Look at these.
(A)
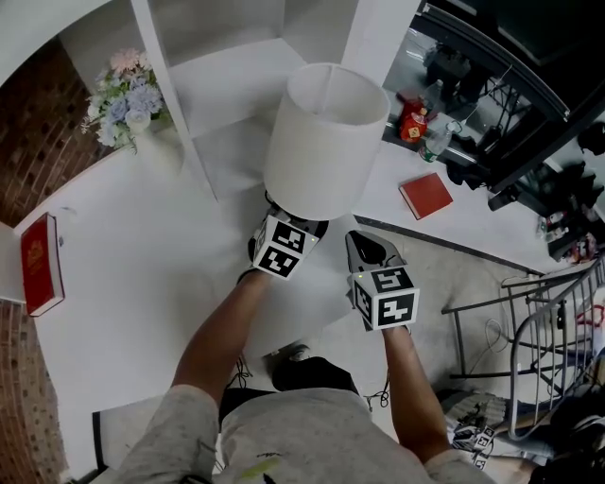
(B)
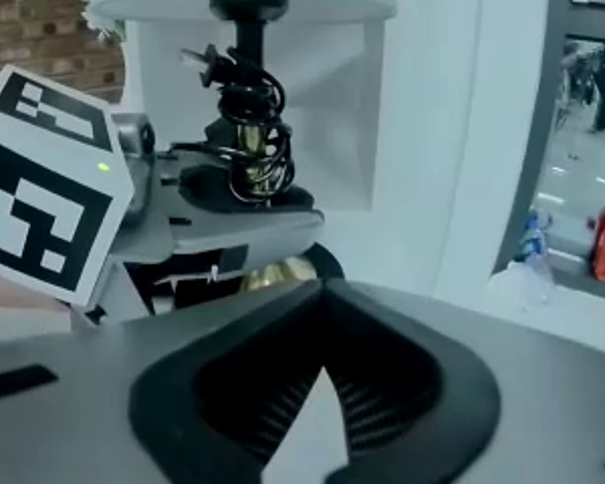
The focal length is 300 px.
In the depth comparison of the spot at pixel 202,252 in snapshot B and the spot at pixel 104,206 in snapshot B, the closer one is the spot at pixel 104,206 in snapshot B.
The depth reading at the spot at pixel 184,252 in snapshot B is 14 cm.
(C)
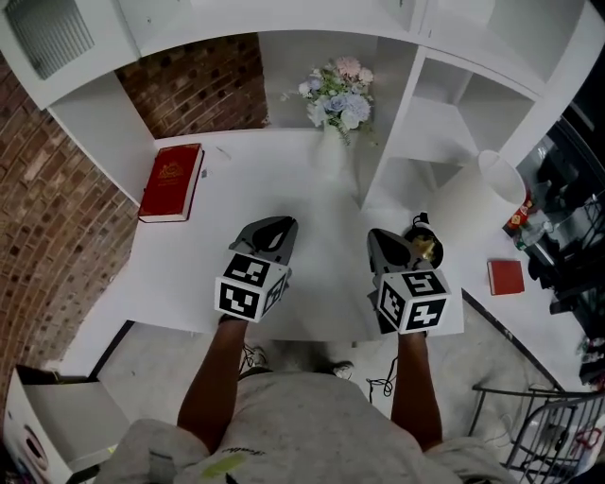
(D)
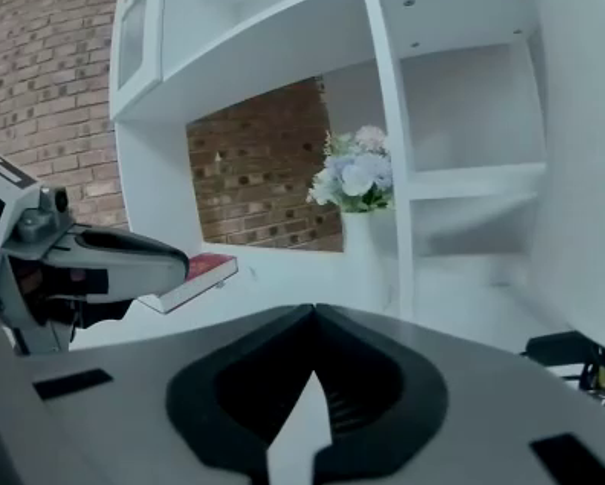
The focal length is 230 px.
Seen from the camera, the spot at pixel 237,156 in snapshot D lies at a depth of 88 cm.
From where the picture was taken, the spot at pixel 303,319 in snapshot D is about 10 cm away.
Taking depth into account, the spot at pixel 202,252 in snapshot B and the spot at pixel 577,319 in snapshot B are 83 cm apart.
